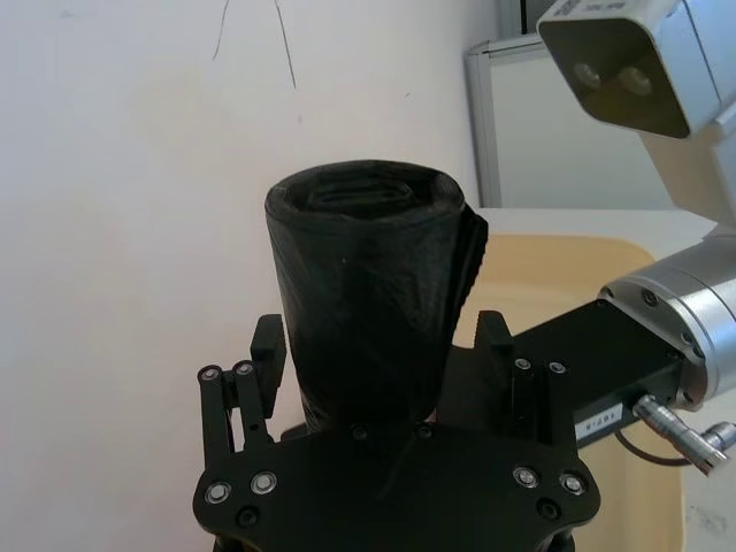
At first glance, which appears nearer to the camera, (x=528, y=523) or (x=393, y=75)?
(x=528, y=523)

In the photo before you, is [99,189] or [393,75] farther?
[393,75]

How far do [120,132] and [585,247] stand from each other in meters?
0.46

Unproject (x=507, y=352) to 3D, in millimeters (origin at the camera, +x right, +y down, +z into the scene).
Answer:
(51, 27, 165)

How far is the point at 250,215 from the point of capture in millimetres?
339

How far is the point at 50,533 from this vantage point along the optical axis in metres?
0.22

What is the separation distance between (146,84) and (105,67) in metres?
0.02

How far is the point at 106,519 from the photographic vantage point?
0.795 feet

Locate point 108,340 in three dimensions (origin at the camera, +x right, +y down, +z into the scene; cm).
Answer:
(-13.8, 3.4, 24.0)

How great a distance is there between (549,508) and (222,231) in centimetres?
26.6

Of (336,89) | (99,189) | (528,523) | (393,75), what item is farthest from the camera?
(393,75)

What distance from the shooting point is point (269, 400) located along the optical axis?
0.515 feet

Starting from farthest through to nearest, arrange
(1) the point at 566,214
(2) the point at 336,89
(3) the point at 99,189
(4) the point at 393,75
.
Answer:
(1) the point at 566,214 → (4) the point at 393,75 → (2) the point at 336,89 → (3) the point at 99,189

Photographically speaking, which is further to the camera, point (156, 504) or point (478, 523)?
point (156, 504)

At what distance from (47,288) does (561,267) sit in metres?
0.49

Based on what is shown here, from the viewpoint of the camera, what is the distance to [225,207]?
314 millimetres

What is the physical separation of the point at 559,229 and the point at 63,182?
26.57 inches

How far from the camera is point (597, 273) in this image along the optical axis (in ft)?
1.66

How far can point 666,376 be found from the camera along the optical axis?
0.17 meters

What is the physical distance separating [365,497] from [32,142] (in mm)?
212

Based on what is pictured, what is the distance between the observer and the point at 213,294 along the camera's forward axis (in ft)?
1.01

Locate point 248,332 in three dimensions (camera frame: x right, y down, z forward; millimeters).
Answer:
(-89, 42, 342)

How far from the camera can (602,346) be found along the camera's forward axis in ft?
0.57
